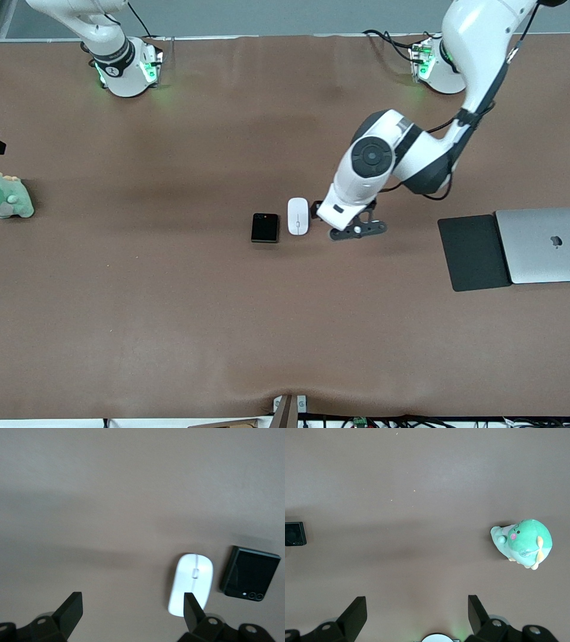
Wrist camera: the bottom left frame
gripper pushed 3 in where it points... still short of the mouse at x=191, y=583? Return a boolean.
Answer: True
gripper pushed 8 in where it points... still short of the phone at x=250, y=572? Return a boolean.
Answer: False
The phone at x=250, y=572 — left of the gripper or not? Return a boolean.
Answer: False
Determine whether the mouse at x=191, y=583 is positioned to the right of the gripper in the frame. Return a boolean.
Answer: True
